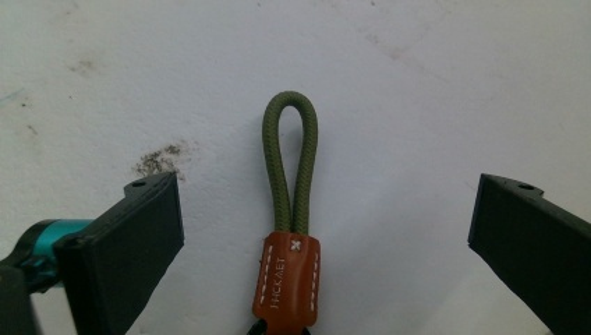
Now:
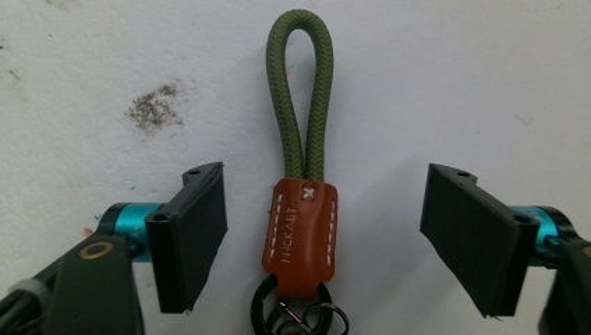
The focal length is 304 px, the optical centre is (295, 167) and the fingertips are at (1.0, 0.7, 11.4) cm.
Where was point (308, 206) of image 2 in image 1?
[295, 256]
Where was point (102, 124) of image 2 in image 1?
[110, 177]
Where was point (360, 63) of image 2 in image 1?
[340, 135]
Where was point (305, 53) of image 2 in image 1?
[295, 125]
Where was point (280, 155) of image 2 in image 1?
[271, 211]
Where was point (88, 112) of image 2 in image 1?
[98, 166]
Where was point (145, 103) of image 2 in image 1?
[152, 160]
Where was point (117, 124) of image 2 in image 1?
[125, 178]
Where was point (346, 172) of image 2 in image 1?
[328, 227]
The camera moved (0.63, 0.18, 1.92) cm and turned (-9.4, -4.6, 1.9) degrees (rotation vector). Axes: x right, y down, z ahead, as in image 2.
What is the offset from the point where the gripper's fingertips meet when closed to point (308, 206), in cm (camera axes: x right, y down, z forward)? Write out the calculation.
Same point in image 1: (295, 256)
Lens distortion: small
Without the rotation = (295, 256) rotated by (9.4, 4.6, -1.9) degrees = (321, 204)
Disparity in x = 321 − 308 = 13 px
Pixels from centre = 321 − 295 = 26 px
Depth = (focal length × move right − pixels from centre × move ahead) / disparity = (304 × 0.63 − 26 × 1.92) / 13 = (191.52 − 49.92) / 13 = 141.6 / 13 = 10.9 cm
Right of the camera = (x − centre x) × depth / focal length = (308 − 295) × 10.9 / 304 = 0.5 cm
Down from the camera = (y − centre y) × depth / focal length = (206 − 167) × 10.9 / 304 = 1.4 cm
From the fingertips = (right, down, depth) − fingertips = (0.5, 1.4, 10.9) − (1.0, 0.7, 11.4) = (-0.5, 0.7, -0.5) cm
Would the fingertips close on that exact spot? yes
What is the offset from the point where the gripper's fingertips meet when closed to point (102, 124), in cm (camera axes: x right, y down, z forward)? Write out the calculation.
Same point in image 1: (110, 177)
Lens distortion: small
Without the rotation = (110, 177) rotated by (9.4, 4.6, -1.9) degrees = (141, 133)
Disparity in x = 141 − 102 = 39 px
Pixels from centre = 141 − 295 = -154 px
Depth = (focal length × move right − pixels from centre × move ahead) / disparity = (304 × 0.63 − (-154) × 1.92) / 39 = (191.52 − (-295.68)) / 39 = 487.2 / 39 = 12.5 cm
Right of the camera = (x − centre x) × depth / focal length = (102 − 295) × 12.5 / 304 = -7.9 cm
Down from the camera = (y − centre y) × depth / focal length = (124 − 167) × 12.5 / 304 = -1.8 cm
From the fingertips = (right, down, depth) − fingertips = (-7.9, -1.8, 12.5) − (1.0, 0.7, 11.4) = (-8.9, -2.5, 1.1) cm
Would the fingertips close on that exact spot? no
